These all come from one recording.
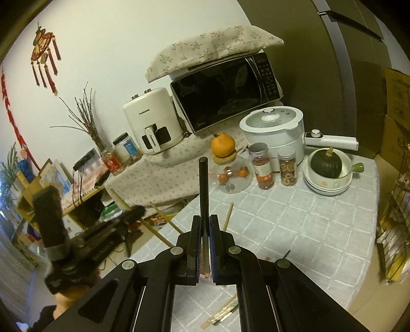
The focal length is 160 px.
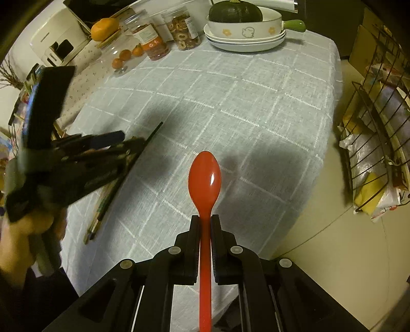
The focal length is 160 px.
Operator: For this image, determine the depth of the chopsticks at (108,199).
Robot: Approx. 8.8 inches
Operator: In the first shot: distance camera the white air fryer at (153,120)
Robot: Approx. 25.1 inches
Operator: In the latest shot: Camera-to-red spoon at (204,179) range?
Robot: Approx. 4.9 inches
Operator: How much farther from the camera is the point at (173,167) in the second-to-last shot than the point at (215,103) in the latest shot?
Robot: 21.8 inches
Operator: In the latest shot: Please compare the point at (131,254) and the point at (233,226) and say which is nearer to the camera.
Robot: The point at (233,226)
